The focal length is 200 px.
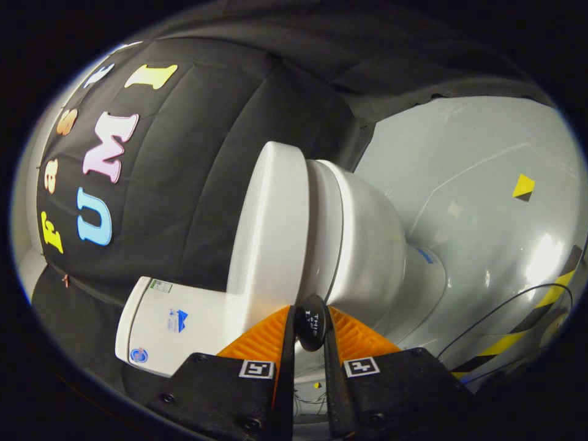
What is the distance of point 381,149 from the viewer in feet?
1.783

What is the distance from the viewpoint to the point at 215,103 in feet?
1.855

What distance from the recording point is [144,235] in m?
0.678

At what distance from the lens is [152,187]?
62.5 cm

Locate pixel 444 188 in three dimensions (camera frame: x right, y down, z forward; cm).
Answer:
(27.7, -7.2, 29.4)

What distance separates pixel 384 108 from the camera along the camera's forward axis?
579 millimetres

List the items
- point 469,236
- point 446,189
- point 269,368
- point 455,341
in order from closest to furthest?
point 269,368, point 455,341, point 469,236, point 446,189

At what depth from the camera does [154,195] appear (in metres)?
0.637

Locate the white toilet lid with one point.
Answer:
(271, 226)

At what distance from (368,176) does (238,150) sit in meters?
0.447

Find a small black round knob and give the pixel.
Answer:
[310,327]

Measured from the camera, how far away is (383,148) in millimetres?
539

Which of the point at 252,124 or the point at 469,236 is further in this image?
the point at 252,124

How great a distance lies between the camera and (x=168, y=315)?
0.300 meters

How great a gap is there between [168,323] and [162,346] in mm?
63

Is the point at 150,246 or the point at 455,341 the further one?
the point at 150,246

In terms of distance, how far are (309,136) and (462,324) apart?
75.9 cm

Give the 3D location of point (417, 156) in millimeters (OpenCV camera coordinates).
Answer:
(288, -179, 389)

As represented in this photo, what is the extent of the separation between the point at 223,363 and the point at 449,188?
40.7 cm
